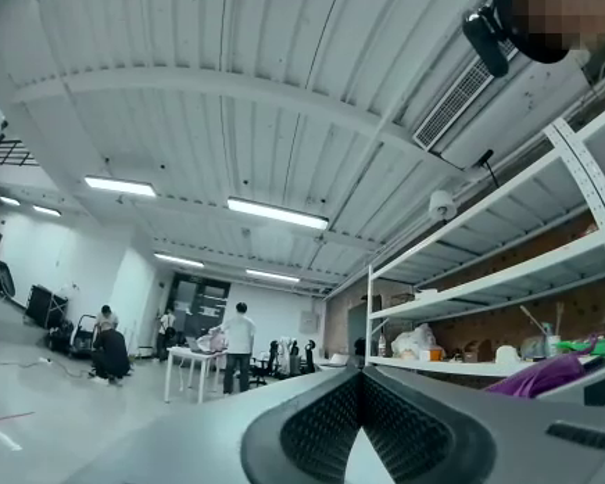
The actual distance between the spot at pixel [455, 111] and the spot at pixel [493, 361] is close to 1.66 m.
The straight-line distance between the spot at pixel [455, 337] and the spot at pixel [203, 257] is 5.31 m.
The spot at pixel [250, 239] and the spot at pixel [278, 125] sit about 2.65 m from each other.
The nearer to the camera, of the spot at pixel [455, 337] and the spot at pixel [455, 111], is the spot at pixel [455, 111].
The range from the camera to the spot at pixel [188, 275] is 5.98 m.
In terms of distance to the camera, between the spot at pixel [278, 125] and the spot at pixel [250, 239] the larger belongs to the spot at pixel [250, 239].
Of the spot at pixel [493, 361] and the spot at pixel [203, 257], the shallower in depth is the spot at pixel [493, 361].
